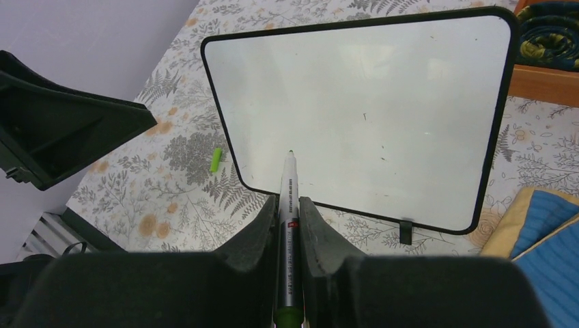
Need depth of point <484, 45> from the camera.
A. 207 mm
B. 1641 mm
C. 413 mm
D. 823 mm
A. 207 mm

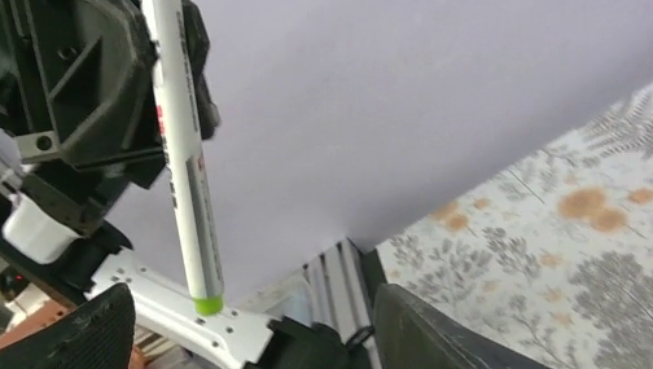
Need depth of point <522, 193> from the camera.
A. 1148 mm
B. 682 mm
B. 682 mm

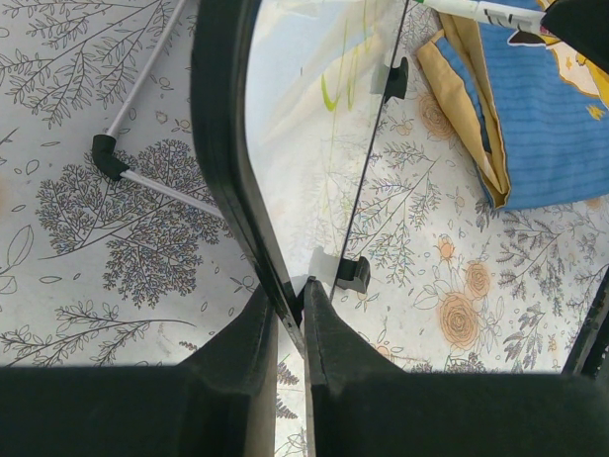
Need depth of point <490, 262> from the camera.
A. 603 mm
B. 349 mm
B. 349 mm

